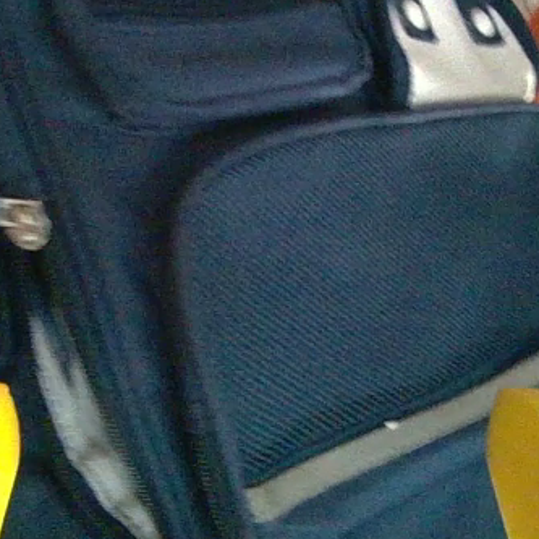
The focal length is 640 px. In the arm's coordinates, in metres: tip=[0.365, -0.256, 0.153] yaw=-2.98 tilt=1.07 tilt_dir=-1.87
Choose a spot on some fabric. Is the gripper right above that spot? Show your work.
Fabric: at (374, 263)
Going straight down, the gripper lands at: (62, 439)
Error right in the picture ≈ 0.100 m
Error up in the picture ≈ 0.059 m
Picture right, in the arm's axes = (cos(yaw), sin(yaw)) = (cos(-2.98), sin(-2.98)) = (-0.987, -0.161)
Picture up, in the arm's axes = (-sin(yaw), cos(yaw)) = (0.161, -0.987)
Move = error right · picture right + error up · picture up = 0.100 · (-0.987, -0.161) + 0.059 · (0.161, -0.987) = (-0.089, -0.074) m
New position = tip + move = (0.365, -0.256) + (-0.089, -0.074) = (0.276, -0.330) m
Distance to move = √((-0.089)² + (-0.074)²) = 0.116 m
Lined up (within 0.02 m)? 0.116 ≥ 0.02, so no
